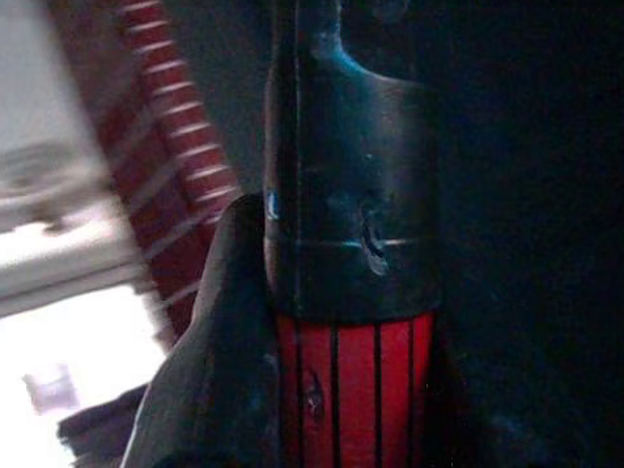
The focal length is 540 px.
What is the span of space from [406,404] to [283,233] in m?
0.03

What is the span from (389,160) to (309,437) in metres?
0.03

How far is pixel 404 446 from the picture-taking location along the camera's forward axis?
6.3 cm

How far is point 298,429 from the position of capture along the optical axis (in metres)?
0.06

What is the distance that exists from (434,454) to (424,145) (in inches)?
1.44

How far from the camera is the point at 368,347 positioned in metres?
0.06

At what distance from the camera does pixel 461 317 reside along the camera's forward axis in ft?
0.21

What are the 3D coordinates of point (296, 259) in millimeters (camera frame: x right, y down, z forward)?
(-2, 3, 61)

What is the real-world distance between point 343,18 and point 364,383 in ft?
0.14

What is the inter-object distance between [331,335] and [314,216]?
0.01 meters

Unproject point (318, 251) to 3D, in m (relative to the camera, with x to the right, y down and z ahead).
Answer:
(0.001, 0.002, 0.060)

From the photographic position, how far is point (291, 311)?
2.43 inches

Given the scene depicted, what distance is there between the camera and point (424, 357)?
0.208 ft

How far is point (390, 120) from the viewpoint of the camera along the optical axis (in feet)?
0.20

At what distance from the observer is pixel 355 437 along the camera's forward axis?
62 millimetres

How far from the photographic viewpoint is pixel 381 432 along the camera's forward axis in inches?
2.45

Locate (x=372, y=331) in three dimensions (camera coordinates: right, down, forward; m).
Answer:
(0.007, 0.011, 0.061)
